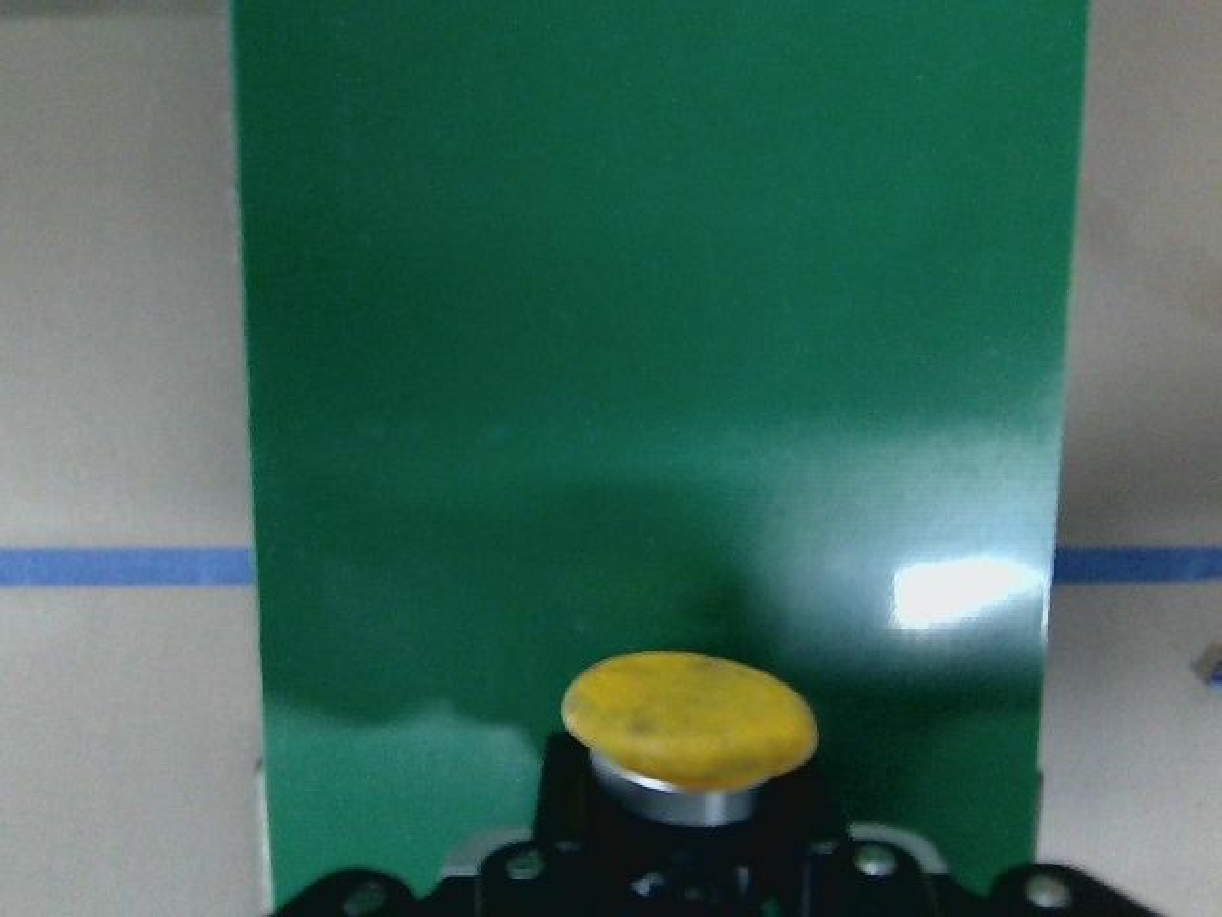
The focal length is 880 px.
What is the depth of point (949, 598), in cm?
16.6
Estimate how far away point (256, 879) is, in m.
0.246
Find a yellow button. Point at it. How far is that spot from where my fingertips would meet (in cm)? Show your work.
Where the fingertips would meet: at (684, 779), depth ≈ 16.0 cm
Yellow button: at (701, 725), depth ≈ 14.2 cm
Forward = object depth − fingertip depth = 14.2 − 16.0 = -1.8 cm
Right of the fingertips ≈ 0.1 cm
Down from the fingertips ≈ -1.5 cm
Straight-line distance = √(forward² + right² + down²) = √((-1.8)² + 0.1² + (-1.5)²) = 2.3 cm
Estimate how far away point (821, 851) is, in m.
0.118
